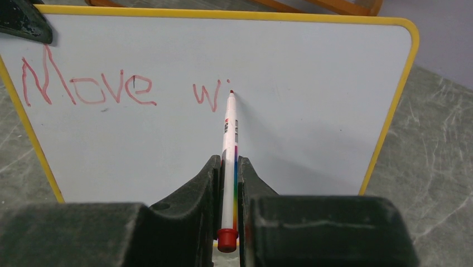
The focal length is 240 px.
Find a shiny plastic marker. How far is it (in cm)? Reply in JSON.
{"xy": [227, 233], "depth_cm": 10.0}
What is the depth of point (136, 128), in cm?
22.6
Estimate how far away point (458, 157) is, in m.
0.451
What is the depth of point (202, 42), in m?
0.194
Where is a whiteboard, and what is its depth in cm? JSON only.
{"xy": [124, 119], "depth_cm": 22.1}
